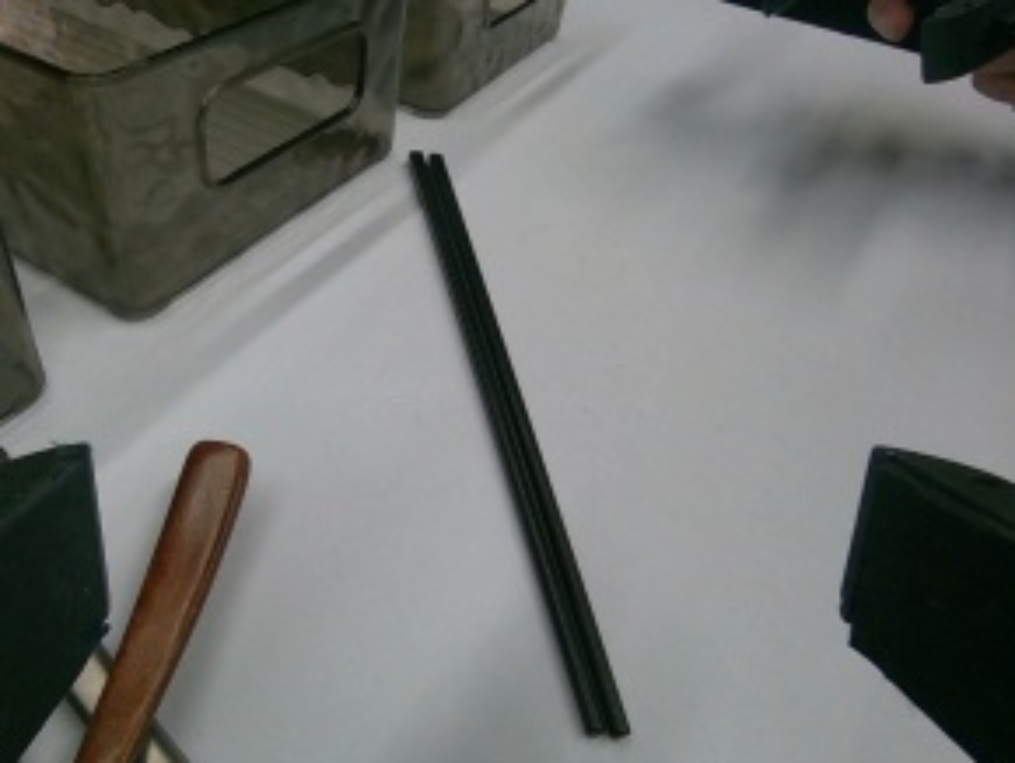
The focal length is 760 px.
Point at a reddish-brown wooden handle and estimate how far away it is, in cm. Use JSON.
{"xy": [218, 463], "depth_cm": 18.2}
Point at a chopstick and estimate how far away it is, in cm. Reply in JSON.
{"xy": [589, 670], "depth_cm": 17.0}
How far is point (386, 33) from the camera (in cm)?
27.3
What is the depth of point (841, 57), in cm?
46.1
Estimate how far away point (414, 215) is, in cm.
29.2
